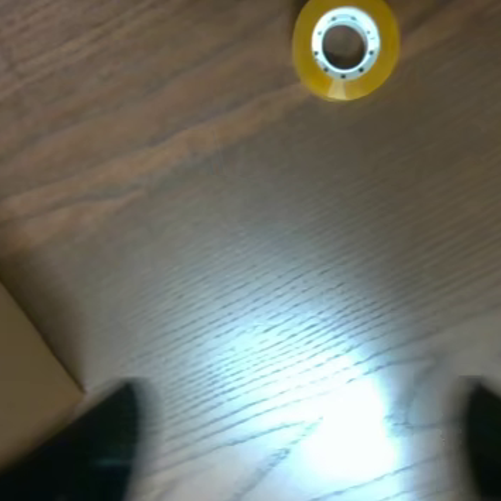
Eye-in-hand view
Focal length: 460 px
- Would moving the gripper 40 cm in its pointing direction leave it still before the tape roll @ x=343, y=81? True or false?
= false
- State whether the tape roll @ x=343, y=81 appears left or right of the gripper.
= right
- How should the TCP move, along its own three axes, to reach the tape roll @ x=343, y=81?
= right: 2.3 cm / up: 5.0 cm / forward: 18.1 cm
